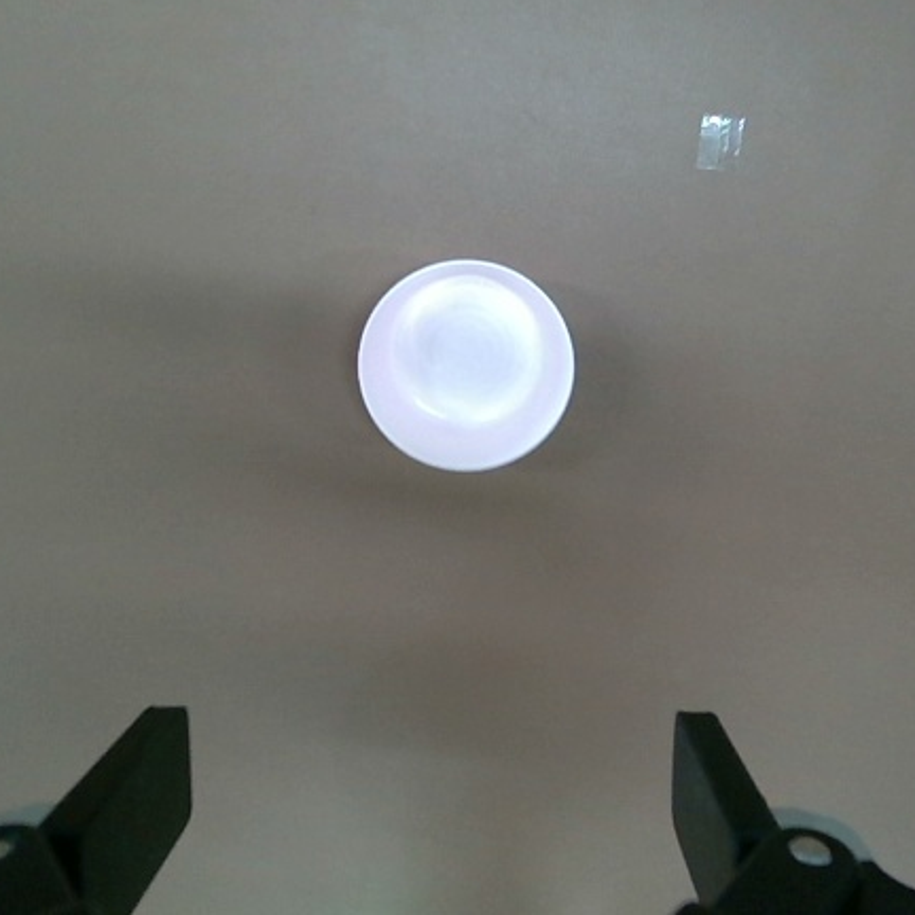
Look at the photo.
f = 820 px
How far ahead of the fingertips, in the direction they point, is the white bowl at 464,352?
0.341 m
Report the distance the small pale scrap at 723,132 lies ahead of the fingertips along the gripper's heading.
0.325 m
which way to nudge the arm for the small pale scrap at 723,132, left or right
right
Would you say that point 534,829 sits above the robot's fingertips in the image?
no
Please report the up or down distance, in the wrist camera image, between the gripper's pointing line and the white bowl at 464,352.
up by 0.071 m
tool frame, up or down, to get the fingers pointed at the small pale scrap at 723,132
up
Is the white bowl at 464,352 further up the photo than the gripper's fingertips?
yes
